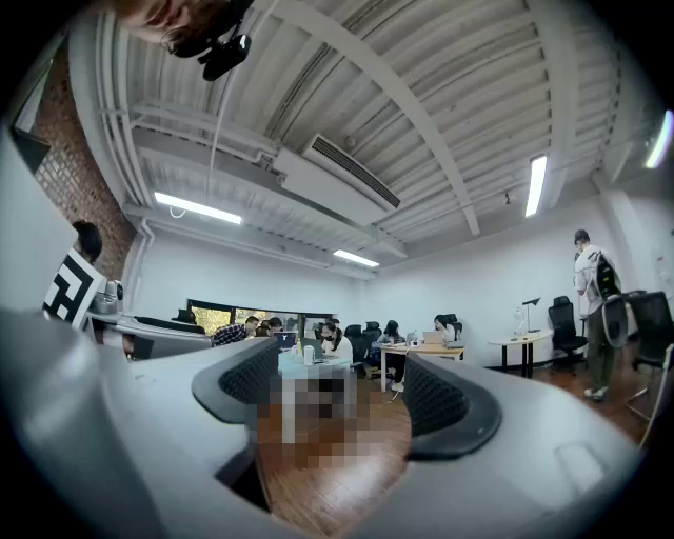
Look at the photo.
Input: dist the spot at (285, 284) to the spot at (458, 224) in m? Return JSON.
Output: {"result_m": 3.91}
Input: Of the spot at (443, 347) and the spot at (281, 305), which has the smaller depth? Return JSON.
Output: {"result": "spot at (443, 347)"}
Input: Judging from the image, how far is the spot at (266, 288) from the spot at (443, 347) in m? Return JSON.
Output: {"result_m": 3.32}
Input: Estimate the distance that separates the spot at (281, 305) and the spot at (231, 227). I need it in m. Return JSON.
Output: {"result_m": 1.91}
Input: Depth reading at the spot at (285, 284) in m? Return JSON.
Output: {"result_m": 3.50}
Input: i need the depth for the spot at (458, 224)
I need it in m. Return JSON.
Output: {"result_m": 2.72}
Input: Which object has the greater depth, the spot at (266, 288) or the spot at (231, 227)? Return JSON.
Output: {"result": "spot at (266, 288)"}
Input: Estimate depth: the spot at (316, 240). I need it in m. Return JSON.
Output: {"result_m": 3.43}
